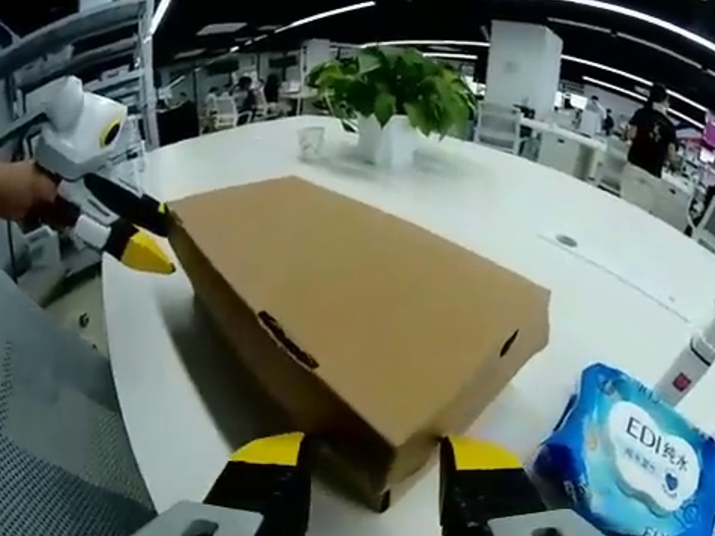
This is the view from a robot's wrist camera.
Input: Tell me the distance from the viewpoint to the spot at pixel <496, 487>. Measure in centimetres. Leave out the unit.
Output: 6.4
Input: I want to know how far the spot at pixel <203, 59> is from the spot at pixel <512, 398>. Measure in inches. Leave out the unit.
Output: 270.7
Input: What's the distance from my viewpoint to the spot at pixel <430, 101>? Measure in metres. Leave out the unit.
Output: 0.600
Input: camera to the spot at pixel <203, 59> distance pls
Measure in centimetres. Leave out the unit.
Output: 467.4
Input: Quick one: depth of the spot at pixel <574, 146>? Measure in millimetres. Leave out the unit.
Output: 2320
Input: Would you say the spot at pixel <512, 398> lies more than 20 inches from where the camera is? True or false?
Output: false
